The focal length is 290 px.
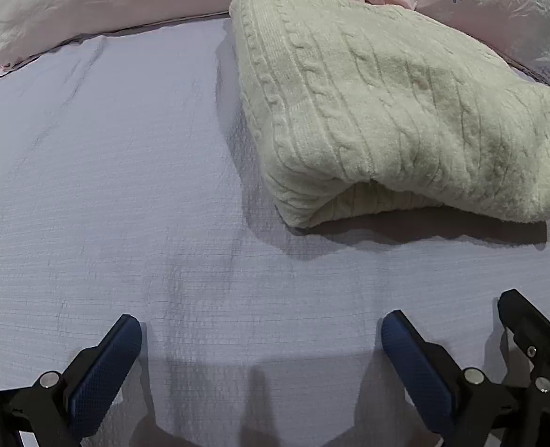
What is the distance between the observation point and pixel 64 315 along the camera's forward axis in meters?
0.11

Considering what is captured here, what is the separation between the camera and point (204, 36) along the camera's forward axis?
23.0 cm

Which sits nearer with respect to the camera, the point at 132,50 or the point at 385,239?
the point at 385,239

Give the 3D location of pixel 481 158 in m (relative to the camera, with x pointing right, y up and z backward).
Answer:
(0.092, 0.030, -0.102)

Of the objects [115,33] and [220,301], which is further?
[115,33]

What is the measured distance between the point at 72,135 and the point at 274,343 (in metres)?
0.19

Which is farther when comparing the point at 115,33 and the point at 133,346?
the point at 115,33

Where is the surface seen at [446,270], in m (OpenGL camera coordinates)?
(0.089, -0.023, -0.129)

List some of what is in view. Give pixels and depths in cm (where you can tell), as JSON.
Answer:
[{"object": "cream cable-knit sweater", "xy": [404, 107]}, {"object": "lavender bed sheet", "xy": [75, 211], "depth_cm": 13.5}]

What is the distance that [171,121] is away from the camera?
0.17 m

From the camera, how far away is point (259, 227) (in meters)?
0.14

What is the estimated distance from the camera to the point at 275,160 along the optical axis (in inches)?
4.24

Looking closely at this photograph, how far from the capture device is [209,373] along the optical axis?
10.4 centimetres

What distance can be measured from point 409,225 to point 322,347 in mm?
77

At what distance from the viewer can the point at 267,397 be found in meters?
0.10

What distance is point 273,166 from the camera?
0.11 m

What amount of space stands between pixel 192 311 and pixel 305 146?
80 mm

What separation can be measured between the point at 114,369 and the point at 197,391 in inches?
1.41
